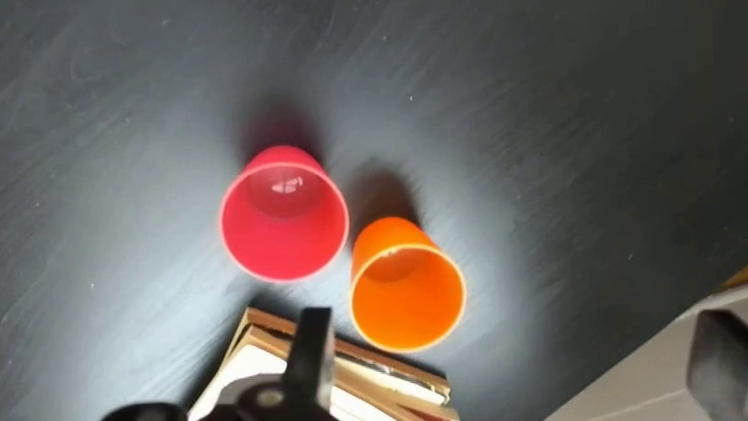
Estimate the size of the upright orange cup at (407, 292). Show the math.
Real size ≈ 9.4 cm
Endpoints: (407, 219), (407, 352)
Size in pixels = 352 - 219 = 133 px
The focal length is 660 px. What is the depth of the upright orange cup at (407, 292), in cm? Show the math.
Distance from the camera = focal length · real size / size in pixels = 660 · 9.4 / 133 = 46.6 cm
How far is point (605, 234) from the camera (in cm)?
52.5
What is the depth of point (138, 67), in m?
0.43
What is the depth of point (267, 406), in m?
0.11
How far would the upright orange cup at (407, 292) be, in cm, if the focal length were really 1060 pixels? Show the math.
Distance from the camera = focal length · real size / size in pixels = 1060 · 9.4 / 133 = 74.9 cm
